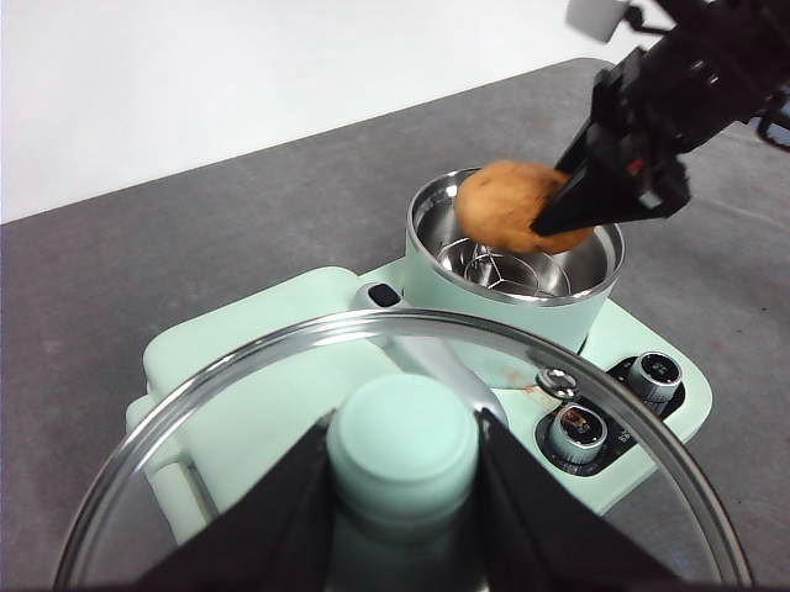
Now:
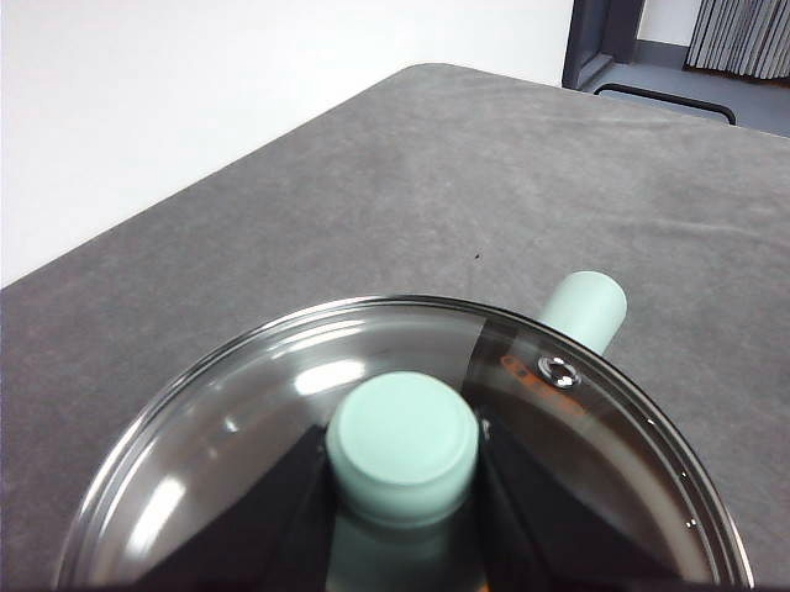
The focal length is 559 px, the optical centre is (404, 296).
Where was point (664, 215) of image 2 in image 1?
[722, 199]
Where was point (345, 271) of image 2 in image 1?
hidden
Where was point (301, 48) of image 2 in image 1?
[505, 30]
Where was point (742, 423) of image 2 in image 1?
[705, 309]
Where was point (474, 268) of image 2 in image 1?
hidden
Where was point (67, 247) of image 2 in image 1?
[336, 125]
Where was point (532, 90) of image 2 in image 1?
hidden
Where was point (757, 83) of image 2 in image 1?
out of view
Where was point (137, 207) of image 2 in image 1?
[377, 112]
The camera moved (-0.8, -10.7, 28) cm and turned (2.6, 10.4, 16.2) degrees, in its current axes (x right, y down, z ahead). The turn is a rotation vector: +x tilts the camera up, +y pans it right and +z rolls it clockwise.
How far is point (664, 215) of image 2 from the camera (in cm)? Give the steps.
Same point in image 1: (722, 199)
Lens distortion: small
Corrected for the turn = (722, 199) rotated by (-2.6, -10.4, -16.2) degrees = (566, 167)
Parallax in x = 566 - 664 = -98 px
Pixels from centre = 566 - 404 = 162 px
Depth = (focal length * move right - pixels from centre * move ahead) / parallax = (559 * (-0.8) - 162 * 28) / (-98) = (-447.2 - 4536) / (-98) = -4983.2 / (-98) = 50.8 cm
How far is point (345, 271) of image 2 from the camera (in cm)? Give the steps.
Same point in image 1: hidden, so can't triangulate
Estimated depth ≈ 44.7 cm
